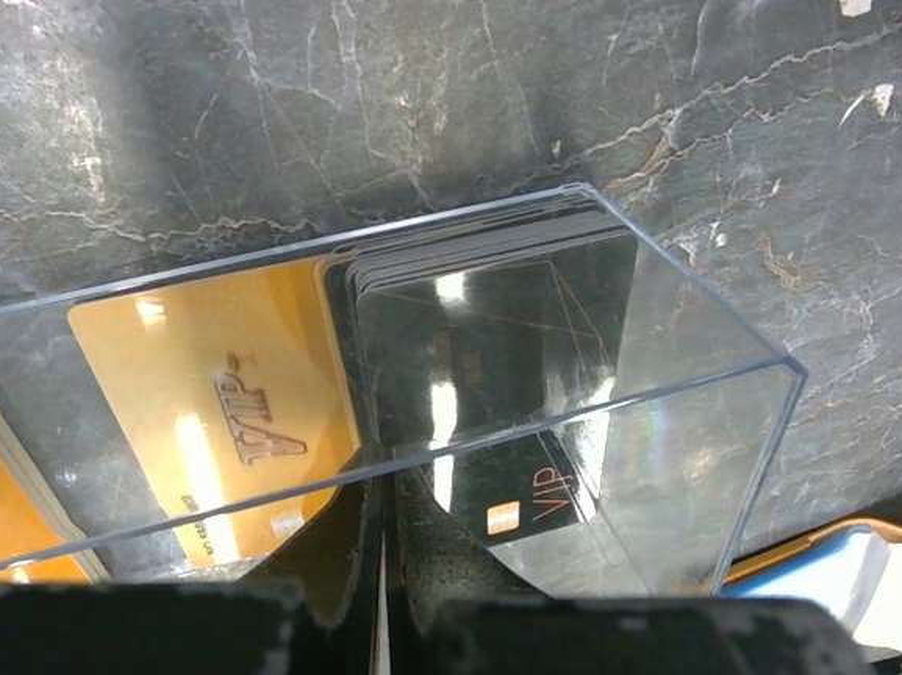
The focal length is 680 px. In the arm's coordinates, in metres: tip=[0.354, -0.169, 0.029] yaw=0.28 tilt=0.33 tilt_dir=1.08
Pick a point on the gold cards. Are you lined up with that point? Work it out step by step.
Gold cards: at (205, 407)
Spot straight below the gripper: (365, 403)
Offset right in the picture ≈ -0.036 m
Offset up in the picture ≈ 0.011 m
Picture right, in the arm's axes = (cos(yaw), sin(yaw)) = (cos(0.28), sin(0.28)) = (0.961, 0.276)
Picture up, in the arm's axes = (-sin(yaw), cos(yaw)) = (-0.276, 0.961)
Move = offset right × picture right + offset up × picture up = -0.036 × (0.961, 0.276) + 0.011 × (-0.276, 0.961) = (-0.038, 0.001) m
New position = tip + move = (0.354, -0.169) + (-0.038, 0.001) = (0.316, -0.168) m
Length of the move = √((-0.038)² + 0.001²) = 0.038 m
Lined up (within 0.02 m)? 0.038 ≥ 0.02, so no
